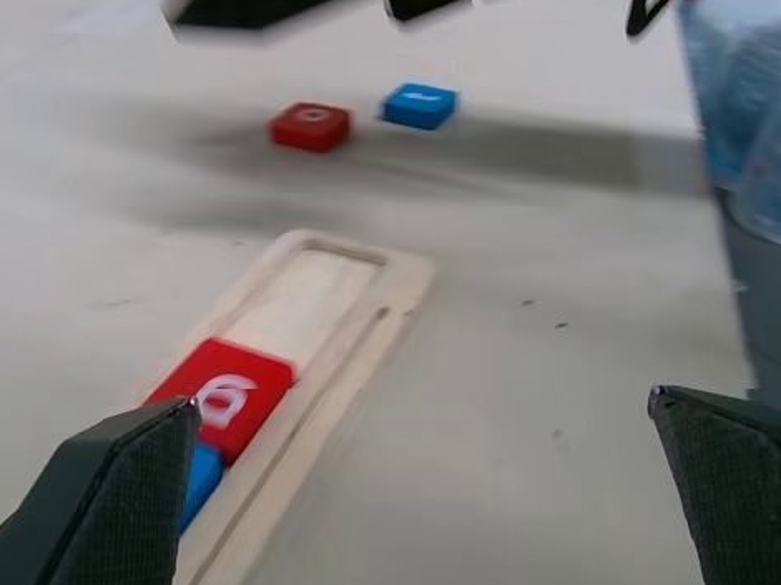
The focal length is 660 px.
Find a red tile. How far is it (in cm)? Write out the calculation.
Position in the image: (311, 123)
Opposite edges: (272, 119), (347, 134)
Apparent span = sqrt((347 - 272)^2 + (134 - 119)^2) = 76 px
Actual span: about 3.6 cm
Distance from the camera = focal length * actual span / apparent span = 660 * 3.6 / 76 = 31.3 cm
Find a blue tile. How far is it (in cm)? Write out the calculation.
Position in the image: (419, 103)
Opposite edges: (384, 101), (455, 112)
Apparent span = sqrt((455 - 384)^2 + (112 - 101)^2) = 72 px
Actual span: about 3.6 cm
Distance from the camera = focal length * actual span / apparent span = 660 * 3.6 / 72 = 33.0 cm
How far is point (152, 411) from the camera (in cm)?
9.4
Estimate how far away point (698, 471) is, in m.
0.09
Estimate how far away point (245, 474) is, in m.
0.16
